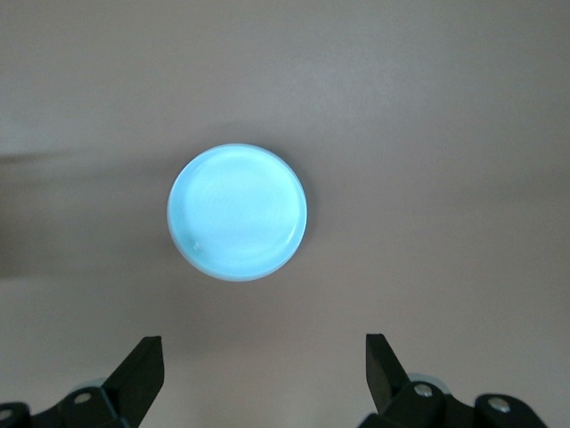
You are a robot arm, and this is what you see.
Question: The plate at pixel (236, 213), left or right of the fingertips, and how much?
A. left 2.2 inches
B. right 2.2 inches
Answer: A

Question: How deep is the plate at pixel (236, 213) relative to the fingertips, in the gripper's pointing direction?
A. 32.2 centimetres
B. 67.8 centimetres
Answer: A

